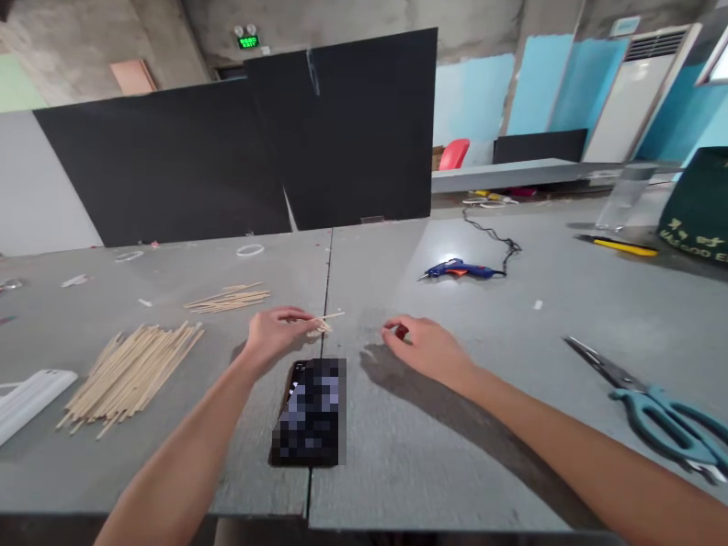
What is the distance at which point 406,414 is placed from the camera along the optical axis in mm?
387

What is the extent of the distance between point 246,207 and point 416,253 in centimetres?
58.5

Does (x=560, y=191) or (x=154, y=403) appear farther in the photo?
(x=560, y=191)

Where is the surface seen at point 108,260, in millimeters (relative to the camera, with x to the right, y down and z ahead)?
(-878, -58, 932)

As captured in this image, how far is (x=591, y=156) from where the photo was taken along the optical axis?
404.4 centimetres

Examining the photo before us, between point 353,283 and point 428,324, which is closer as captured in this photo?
point 428,324

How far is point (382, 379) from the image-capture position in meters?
0.44

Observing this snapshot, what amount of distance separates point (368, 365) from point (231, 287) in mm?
438

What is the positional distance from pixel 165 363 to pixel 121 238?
0.89m

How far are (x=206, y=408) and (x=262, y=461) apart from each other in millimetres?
106

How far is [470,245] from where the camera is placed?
0.82m

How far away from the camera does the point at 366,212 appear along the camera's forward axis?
1.00m

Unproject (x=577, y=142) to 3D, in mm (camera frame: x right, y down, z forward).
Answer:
(2671, -2191, 4128)

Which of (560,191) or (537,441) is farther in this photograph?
(560,191)

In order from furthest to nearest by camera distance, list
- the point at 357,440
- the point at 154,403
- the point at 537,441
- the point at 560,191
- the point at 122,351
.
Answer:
the point at 560,191 > the point at 122,351 > the point at 154,403 > the point at 357,440 > the point at 537,441

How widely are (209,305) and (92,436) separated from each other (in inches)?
13.24

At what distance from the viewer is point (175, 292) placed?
708 millimetres

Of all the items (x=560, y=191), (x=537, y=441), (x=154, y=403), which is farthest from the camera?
(x=560, y=191)

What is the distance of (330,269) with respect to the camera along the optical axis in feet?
2.46

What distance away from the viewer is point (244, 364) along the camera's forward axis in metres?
0.37

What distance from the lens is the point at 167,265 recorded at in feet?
2.80

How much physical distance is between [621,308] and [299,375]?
0.56 m

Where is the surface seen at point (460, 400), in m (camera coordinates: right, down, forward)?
(0.120, 0.216, 0.401)
